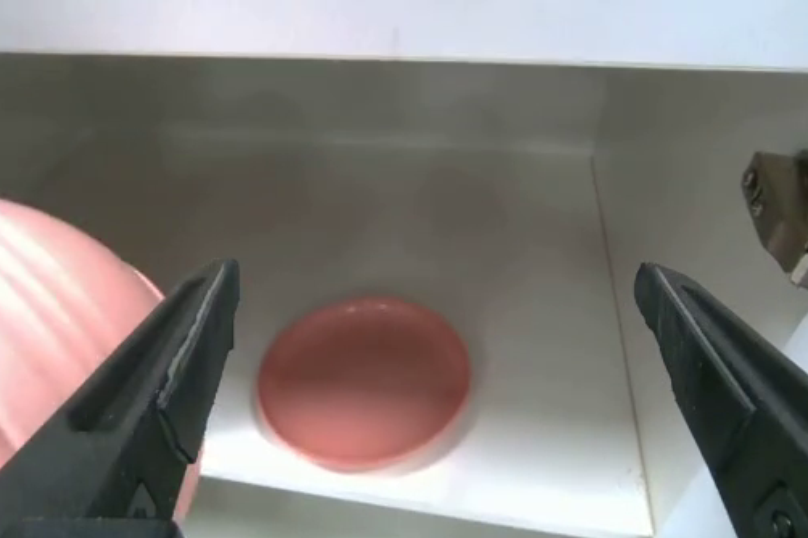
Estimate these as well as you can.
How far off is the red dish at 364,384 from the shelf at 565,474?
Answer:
The distance is about 168 millimeters.
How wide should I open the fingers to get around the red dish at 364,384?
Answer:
178 millimeters, roughly.
